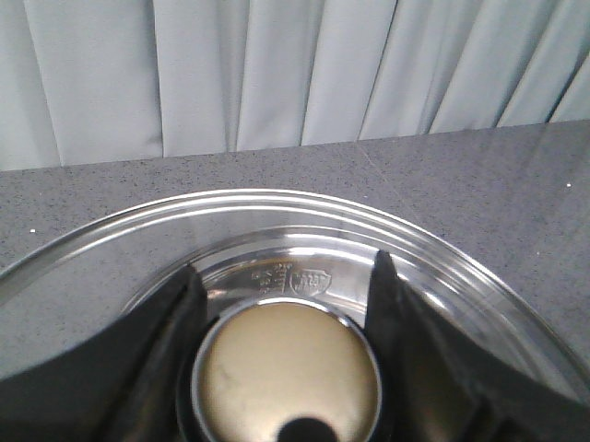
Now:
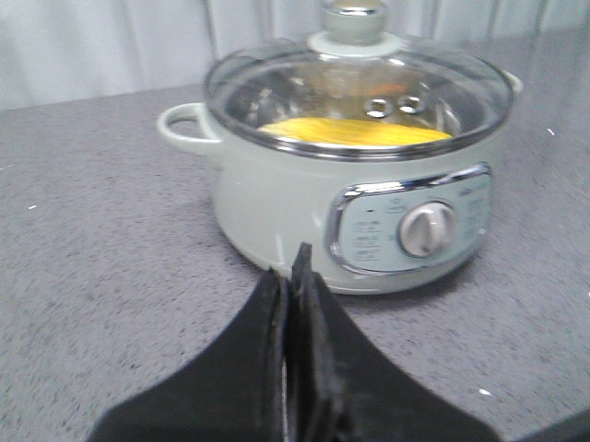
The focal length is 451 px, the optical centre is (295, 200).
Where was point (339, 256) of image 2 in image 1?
out of view
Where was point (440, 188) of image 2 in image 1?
out of view
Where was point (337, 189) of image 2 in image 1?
out of view
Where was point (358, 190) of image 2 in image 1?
out of view
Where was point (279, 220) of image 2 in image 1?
out of view
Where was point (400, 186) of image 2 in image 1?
out of view
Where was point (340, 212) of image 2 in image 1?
out of view
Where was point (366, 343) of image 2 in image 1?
on the gripper
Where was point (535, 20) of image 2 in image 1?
[550, 108]
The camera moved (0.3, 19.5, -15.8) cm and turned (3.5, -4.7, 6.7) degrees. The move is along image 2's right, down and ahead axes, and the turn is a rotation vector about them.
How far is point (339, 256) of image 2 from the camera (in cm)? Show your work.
Same point in image 1: out of view, so can't triangulate
Estimated depth: about 30.0 cm
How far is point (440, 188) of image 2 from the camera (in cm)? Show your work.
Same point in image 1: out of view, so can't triangulate
Estimated depth: about 27.9 cm
